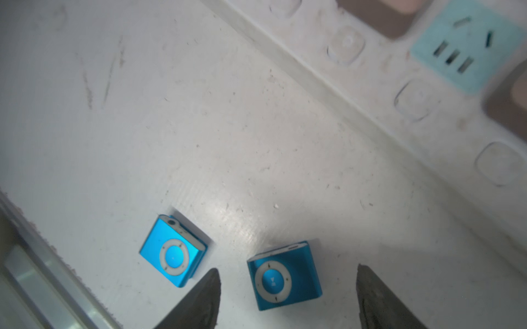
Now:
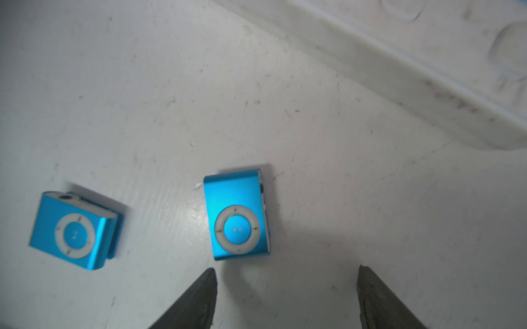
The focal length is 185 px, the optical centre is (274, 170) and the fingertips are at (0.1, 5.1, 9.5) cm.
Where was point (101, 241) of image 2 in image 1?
[190, 267]
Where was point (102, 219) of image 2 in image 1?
[196, 250]
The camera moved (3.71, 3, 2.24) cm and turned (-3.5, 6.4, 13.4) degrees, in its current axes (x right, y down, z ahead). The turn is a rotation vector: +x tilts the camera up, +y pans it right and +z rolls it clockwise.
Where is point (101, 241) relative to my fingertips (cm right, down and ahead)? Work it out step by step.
Match in image 1: (190, 267)
Lens distortion: small
Corrected for the turn = (190, 267) rotated by (3.5, -6.4, -13.4) degrees = (192, 277)
Disparity in x = 192 − 101 = 91 px
Pixels from centre = 192 − 274 = -82 px
Depth = (focal length × move right − pixels from centre × move ahead) / disparity = (185 × 3.71 − (-82) × 2.24) / 91 = (686.35 − (-183.68)) / 91 = 870.03 / 91 = 9.6 cm
Right of the camera ≈ -9.0 cm
Down from the camera ≈ 3.4 cm
Offset = (right, down, depth) − fingertips = (-9.0, 3.4, 9.6) − (0.1, 5.1, 9.5) = (-9.1, -1.7, 0.1) cm
Between the fingers? no
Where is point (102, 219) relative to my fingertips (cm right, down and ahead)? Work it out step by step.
Match in image 1: (196, 250)
Lens distortion: small
Corrected for the turn = (196, 250) rotated by (3.5, -6.4, -13.4) degrees = (193, 259)
Disparity in x = 193 − 102 = 91 px
Pixels from centre = 193 − 274 = -81 px
Depth = (focal length × move right − pixels from centre × move ahead) / disparity = (185 × 3.71 − (-81) × 2.24) / 91 = (686.35 − (-181.44)) / 91 = 867.79 / 91 = 9.5 cm
Right of the camera ≈ -8.9 cm
Down from the camera ≈ 2.3 cm
Offset = (right, down, depth) − fingertips = (-8.9, 2.3, 9.5) − (0.1, 5.1, 9.5) = (-9.0, -2.8, 0.0) cm
Between the fingers? no
